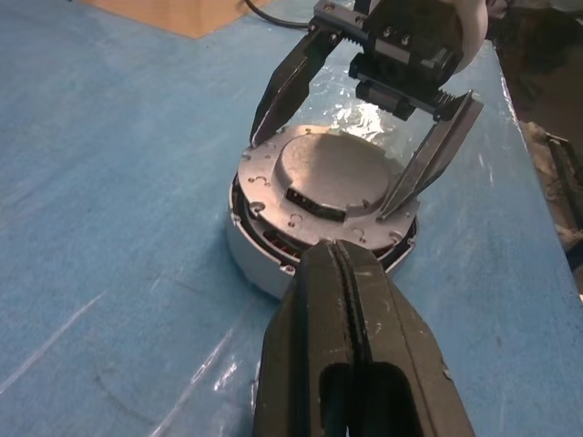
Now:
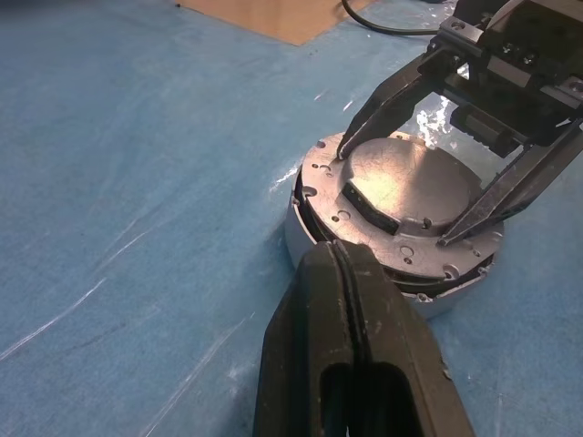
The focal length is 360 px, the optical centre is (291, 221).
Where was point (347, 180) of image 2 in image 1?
moved
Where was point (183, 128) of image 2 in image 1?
[67, 120]
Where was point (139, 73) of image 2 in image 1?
[22, 67]
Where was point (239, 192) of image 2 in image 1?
[119, 176]
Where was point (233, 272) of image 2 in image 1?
[106, 248]
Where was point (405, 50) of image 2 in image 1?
hidden
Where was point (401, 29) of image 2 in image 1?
[301, 23]
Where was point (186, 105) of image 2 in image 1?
[72, 98]
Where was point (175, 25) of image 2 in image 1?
[67, 21]
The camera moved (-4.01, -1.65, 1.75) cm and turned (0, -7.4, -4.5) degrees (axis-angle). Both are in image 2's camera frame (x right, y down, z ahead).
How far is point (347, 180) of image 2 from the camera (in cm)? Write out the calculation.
In image 1: it moved, so can't triangulate
Estimated depth ≈ 15.4 cm
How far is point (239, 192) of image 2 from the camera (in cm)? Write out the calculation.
In image 1: (119, 176)
Lens distortion: small
Without the rotation = (119, 176) rotated by (0, 7.4, 4.5) degrees = (177, 167)
Disparity in x = 177 - 239 = -62 px
Pixels from centre = 177 - 291 = -114 px
Depth = (focal length · move right - pixels from centre · move ahead) / disparity = (360 · (-4.01) - (-114) · 1.75) / (-62) = (-1443.6 - (-199.5)) / (-62) = -1244.1 / (-62) = 20.1 cm
